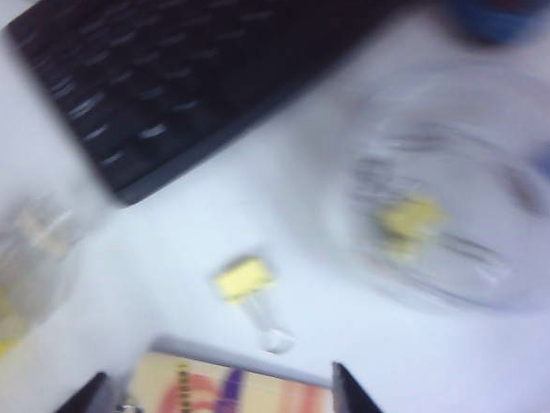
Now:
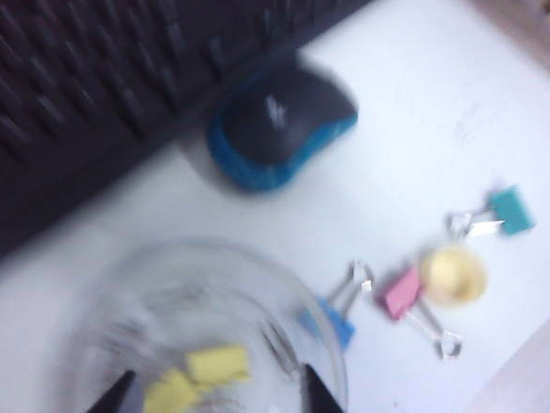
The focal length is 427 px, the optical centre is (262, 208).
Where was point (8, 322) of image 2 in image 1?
[285, 151]
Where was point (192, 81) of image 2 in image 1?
out of view
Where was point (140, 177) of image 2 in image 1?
[386, 34]
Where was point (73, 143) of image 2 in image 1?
[336, 1]
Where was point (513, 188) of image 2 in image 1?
out of view
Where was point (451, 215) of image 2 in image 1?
out of view
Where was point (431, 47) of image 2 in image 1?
out of view
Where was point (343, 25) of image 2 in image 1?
out of view
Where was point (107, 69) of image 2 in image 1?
out of view
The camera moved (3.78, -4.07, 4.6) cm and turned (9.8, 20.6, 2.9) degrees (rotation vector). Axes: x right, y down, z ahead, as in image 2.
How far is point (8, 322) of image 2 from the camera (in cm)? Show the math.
Same point in image 1: (285, 151)
Lens distortion: small
Without the rotation = (285, 151) rotated by (-9.8, -20.6, -2.9) degrees = (126, 227)
Parallax in x = 126 − 8 = 118 px
Pixels from centre = 126 − 262 = -136 px
Depth = (focal length × move right − pixels from centre × move ahead) ÷ parallax = (427 × 3.78 − (-136) × 4.6) ÷ 118 = (1614.06 − (-625.6)) ÷ 118 = 2239.66 ÷ 118 = 19.0 cm
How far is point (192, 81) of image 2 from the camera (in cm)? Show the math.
Same point in image 1: out of view, so can't triangulate
Depth ≈ 23.3 cm
